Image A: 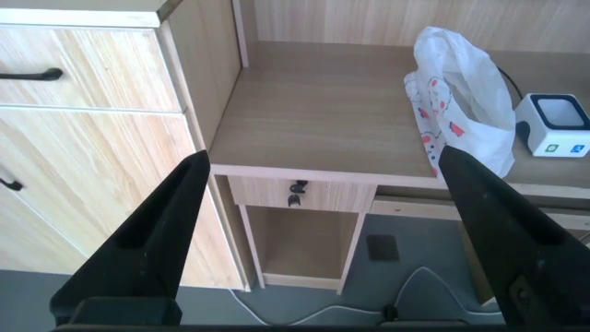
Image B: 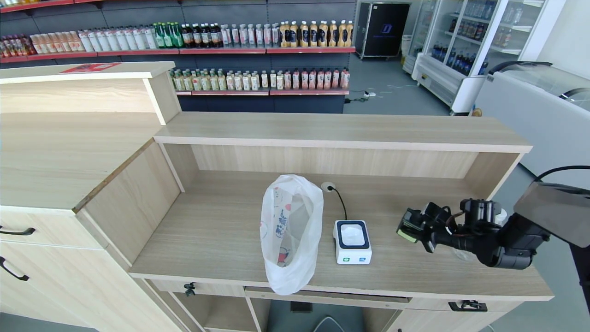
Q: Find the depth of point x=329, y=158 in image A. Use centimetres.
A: 50.6 cm
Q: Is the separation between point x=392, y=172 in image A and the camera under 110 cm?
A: yes
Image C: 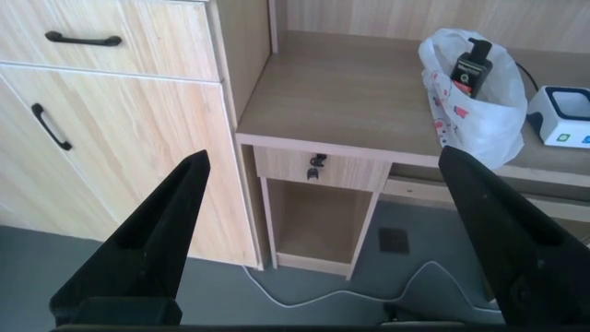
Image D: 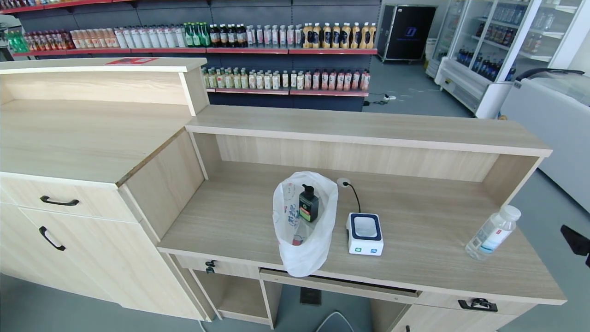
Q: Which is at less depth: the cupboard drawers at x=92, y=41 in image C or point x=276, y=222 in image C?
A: the cupboard drawers at x=92, y=41 in image C
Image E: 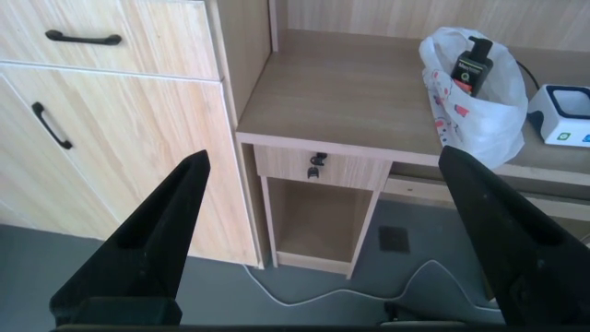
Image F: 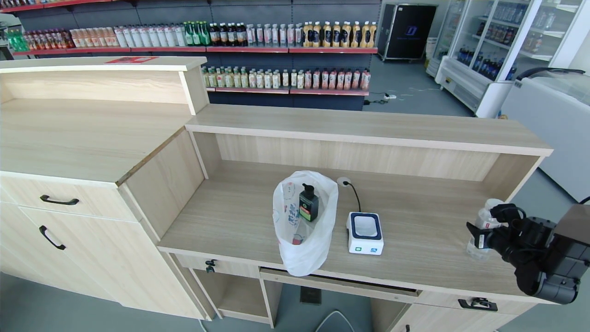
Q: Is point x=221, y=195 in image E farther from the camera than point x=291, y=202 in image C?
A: no
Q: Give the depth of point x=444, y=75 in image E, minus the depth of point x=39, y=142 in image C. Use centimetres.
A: -14.8 cm
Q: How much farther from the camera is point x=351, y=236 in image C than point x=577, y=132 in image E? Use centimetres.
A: 46.5 cm
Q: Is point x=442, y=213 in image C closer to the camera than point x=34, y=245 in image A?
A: no
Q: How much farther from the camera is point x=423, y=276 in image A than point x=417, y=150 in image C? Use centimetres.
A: 45.6 cm
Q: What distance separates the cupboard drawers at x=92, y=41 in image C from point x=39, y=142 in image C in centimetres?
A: 35.9 cm
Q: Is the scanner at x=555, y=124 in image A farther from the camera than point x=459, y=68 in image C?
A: no
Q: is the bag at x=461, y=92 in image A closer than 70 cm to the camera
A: yes
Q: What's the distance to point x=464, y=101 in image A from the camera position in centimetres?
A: 54.9 cm
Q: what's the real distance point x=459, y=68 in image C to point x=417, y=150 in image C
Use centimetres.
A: 18.8 cm
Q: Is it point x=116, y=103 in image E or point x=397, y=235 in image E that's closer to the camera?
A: point x=116, y=103 in image E
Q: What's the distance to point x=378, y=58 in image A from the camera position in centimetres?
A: 69.6 cm
